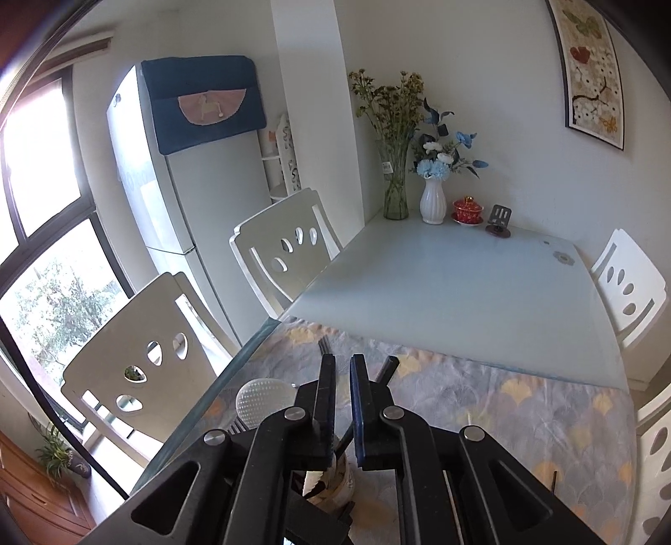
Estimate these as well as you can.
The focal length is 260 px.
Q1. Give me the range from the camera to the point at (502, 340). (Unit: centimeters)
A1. About 41.4 centimeters.

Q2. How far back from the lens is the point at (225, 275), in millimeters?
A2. Maybe 1100 millimeters.

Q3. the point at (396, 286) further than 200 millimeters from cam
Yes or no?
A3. yes

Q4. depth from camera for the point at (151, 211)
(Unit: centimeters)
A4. About 85.4 centimeters.

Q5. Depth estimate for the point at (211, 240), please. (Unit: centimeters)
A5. The depth is 97.9 centimeters.

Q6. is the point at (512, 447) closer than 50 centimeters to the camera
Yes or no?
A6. yes

